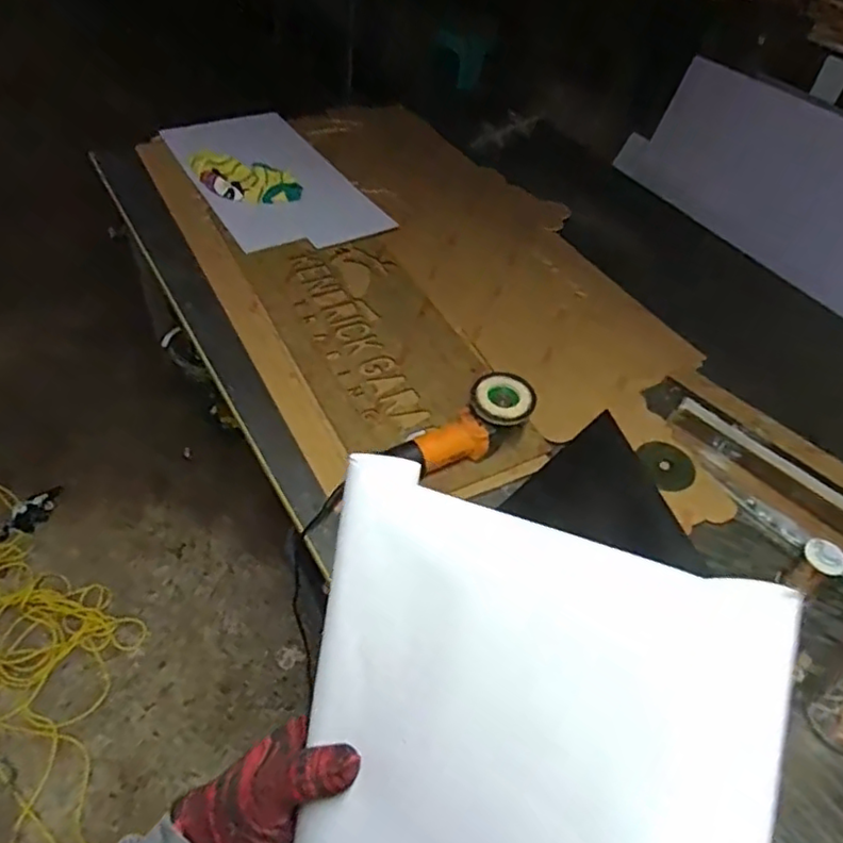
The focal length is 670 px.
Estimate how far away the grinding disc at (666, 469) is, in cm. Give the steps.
Edge pixels: (653, 441), (683, 490)
Actual size ~ 9.3 cm
Size in pixels = sqrt((683 - 653)**2 + (490 - 441)**2) = 57 px
Depth = focal length * actual size / size in pixels = 670 * 9.3 / 57 = 109.3 cm
